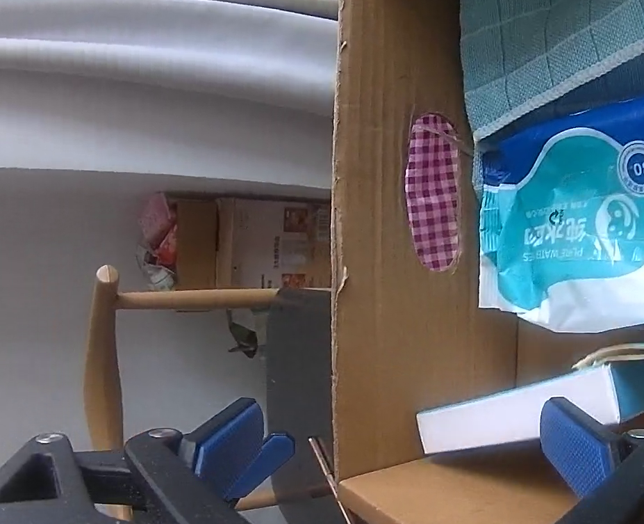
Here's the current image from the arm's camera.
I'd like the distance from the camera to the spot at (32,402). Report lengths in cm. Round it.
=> 140cm.
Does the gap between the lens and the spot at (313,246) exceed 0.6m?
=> Yes.
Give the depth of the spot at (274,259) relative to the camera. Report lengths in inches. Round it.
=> 56in.
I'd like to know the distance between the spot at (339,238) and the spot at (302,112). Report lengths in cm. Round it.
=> 99cm.
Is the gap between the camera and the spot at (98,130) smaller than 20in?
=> No.
